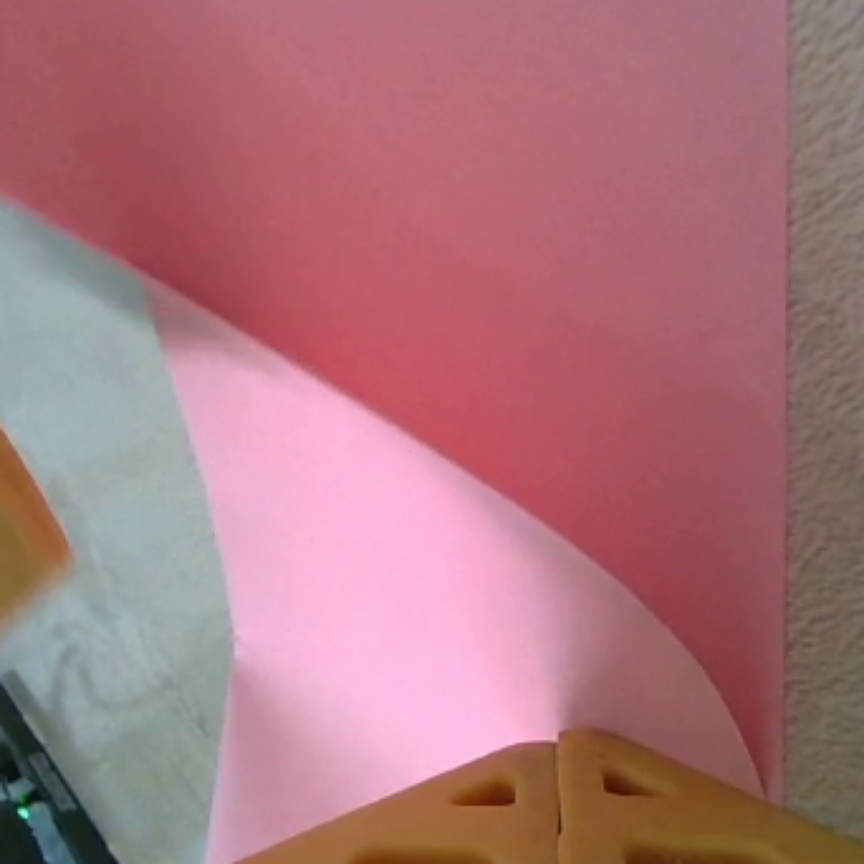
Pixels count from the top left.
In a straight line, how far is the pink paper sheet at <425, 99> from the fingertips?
Looks like 6.2 centimeters.
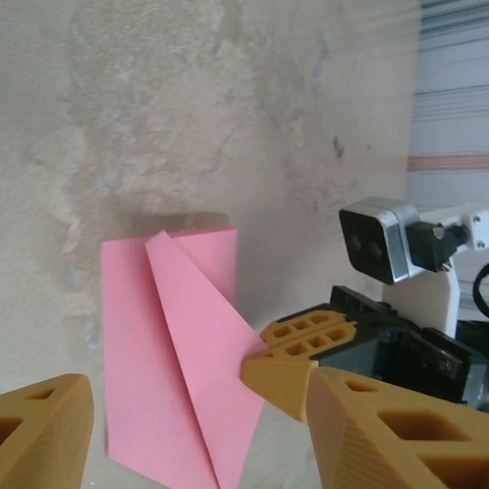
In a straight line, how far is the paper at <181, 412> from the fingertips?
Looks like 14.8 centimeters.
